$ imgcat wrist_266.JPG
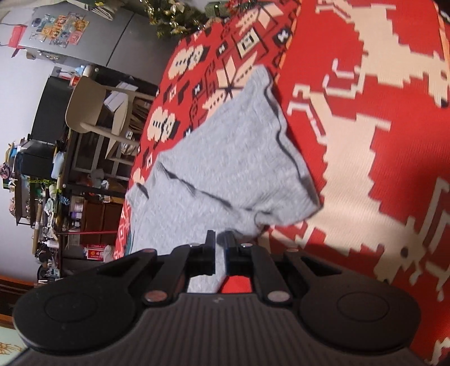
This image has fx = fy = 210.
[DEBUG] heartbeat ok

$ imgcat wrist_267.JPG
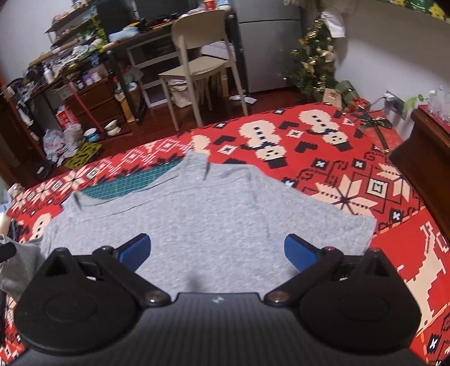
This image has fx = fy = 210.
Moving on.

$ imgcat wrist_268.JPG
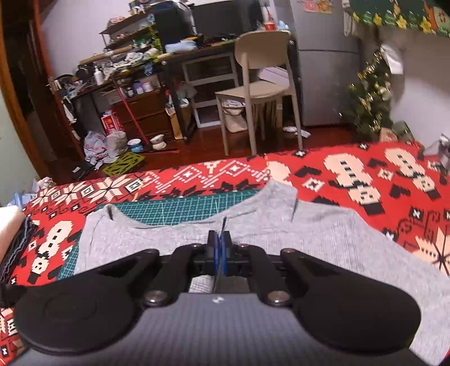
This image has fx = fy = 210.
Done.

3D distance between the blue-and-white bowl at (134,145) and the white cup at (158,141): 244 mm
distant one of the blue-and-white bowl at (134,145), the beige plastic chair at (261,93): The blue-and-white bowl
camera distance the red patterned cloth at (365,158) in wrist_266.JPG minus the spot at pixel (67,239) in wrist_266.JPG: -1508 mm
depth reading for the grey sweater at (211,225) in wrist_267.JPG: 248 mm
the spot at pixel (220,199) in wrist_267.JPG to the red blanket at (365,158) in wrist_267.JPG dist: 247 mm
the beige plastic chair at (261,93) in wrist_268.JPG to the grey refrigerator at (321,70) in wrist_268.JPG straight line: 653 mm
